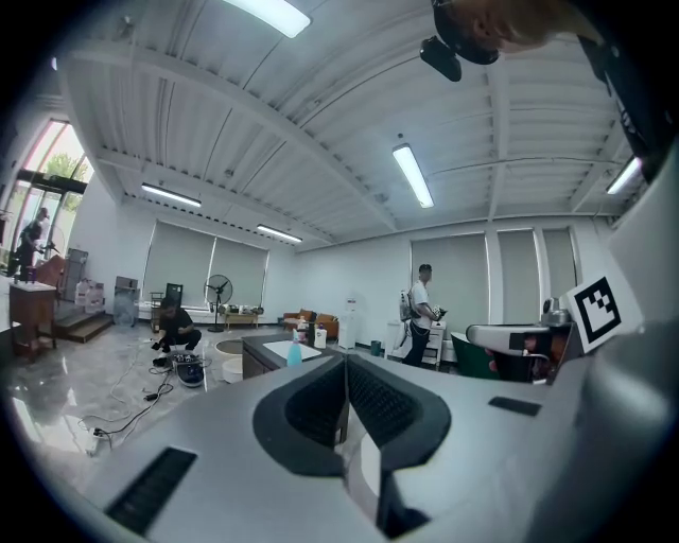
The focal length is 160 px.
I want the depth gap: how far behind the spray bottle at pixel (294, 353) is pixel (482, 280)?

about 167 cm

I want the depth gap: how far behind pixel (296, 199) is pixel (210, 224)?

about 79 cm

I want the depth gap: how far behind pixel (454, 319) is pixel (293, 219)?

about 82 cm

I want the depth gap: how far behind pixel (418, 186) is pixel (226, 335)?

about 142 cm

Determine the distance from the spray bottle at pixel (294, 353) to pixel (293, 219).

about 326 cm

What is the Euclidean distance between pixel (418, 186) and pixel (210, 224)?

about 485 cm

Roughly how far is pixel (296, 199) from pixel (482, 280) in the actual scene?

about 377 cm

